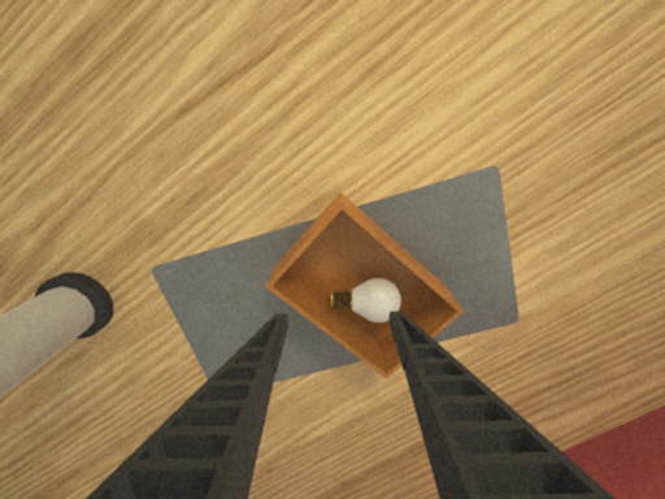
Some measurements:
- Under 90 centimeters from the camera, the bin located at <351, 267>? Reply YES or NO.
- YES
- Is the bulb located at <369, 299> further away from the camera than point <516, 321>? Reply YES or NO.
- NO
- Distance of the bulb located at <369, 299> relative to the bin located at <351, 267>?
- ~5.6 centimeters
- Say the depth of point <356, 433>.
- ~50.6 centimeters
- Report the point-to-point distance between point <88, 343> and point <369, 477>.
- ~48.5 centimeters
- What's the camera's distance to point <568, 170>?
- ~37.4 centimeters
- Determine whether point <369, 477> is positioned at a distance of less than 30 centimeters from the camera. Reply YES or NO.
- NO
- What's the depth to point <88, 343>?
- ~45.6 centimeters
